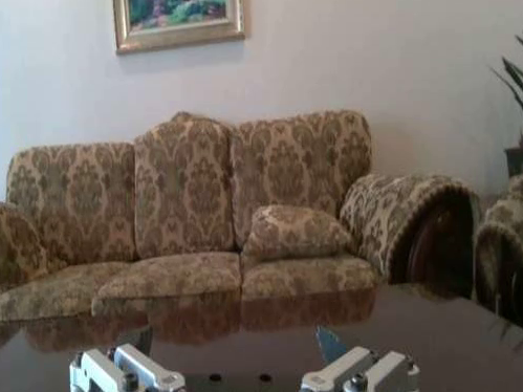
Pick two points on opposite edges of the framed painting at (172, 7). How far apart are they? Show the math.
True size ≈ 78.3 cm
Opposite edges: (114, 10), (243, 5)
Size in pixels = √((243 - 114)² + (10 - 5)²) = 129 px
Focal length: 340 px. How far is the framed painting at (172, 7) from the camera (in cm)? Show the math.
Depth = focal length × true size / size in pixels = 340 × 78.3 / 129 = 206.4 cm
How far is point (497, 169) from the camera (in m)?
2.009
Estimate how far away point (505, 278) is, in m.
1.082
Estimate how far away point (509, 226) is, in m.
0.956
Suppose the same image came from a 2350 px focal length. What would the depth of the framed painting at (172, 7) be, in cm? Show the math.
Depth = focal length × true size / size in pixels = 2350 × 78.3 / 129 = 1426.4 cm
